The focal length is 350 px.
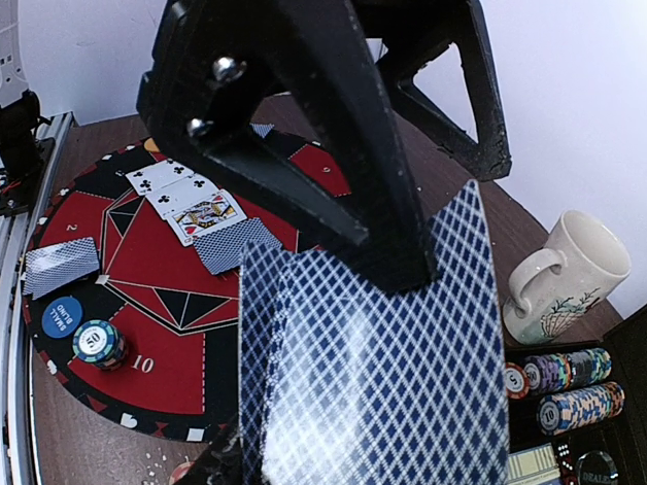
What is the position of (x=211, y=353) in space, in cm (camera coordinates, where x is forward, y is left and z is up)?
(28.5, 9.8, -9.7)

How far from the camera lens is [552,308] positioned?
11.16 inches

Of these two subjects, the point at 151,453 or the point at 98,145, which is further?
the point at 98,145

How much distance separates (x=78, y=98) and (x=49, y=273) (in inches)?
18.02

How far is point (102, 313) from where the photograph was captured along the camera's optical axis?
28.9 cm

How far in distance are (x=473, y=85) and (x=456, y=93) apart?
590 millimetres

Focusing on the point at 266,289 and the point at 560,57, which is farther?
the point at 560,57

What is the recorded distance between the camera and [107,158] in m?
0.458

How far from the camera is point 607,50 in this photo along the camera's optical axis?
32.5 centimetres

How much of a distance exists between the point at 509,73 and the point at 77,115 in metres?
0.834

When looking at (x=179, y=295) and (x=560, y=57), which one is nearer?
(x=179, y=295)

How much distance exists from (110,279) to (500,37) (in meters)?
0.679

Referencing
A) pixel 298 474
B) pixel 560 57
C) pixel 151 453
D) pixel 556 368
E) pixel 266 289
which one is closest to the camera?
pixel 298 474

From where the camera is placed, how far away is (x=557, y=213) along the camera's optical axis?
0.475 meters

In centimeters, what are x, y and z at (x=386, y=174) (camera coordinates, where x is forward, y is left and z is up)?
(6.8, -1.3, 1.4)

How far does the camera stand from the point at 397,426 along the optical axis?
0.217 feet

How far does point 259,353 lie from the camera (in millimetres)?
88

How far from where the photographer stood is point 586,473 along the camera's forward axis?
215mm

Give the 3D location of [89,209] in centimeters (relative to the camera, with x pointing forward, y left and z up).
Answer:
(37.9, 30.1, 4.2)

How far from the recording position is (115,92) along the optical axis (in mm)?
581

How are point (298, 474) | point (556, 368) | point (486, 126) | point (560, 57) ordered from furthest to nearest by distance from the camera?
1. point (560, 57)
2. point (556, 368)
3. point (486, 126)
4. point (298, 474)

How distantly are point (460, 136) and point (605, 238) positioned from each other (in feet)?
0.936

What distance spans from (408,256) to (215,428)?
0.787 feet
